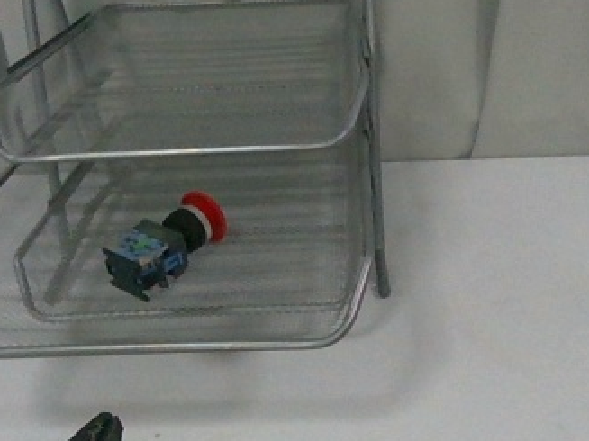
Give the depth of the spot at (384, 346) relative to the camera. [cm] about 52.9cm
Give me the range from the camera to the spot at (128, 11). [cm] about 72.9cm
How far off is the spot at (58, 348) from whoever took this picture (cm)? about 40.0cm
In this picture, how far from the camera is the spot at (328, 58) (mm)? about 746mm
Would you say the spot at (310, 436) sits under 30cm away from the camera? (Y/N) N
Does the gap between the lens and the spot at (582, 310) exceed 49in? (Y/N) N
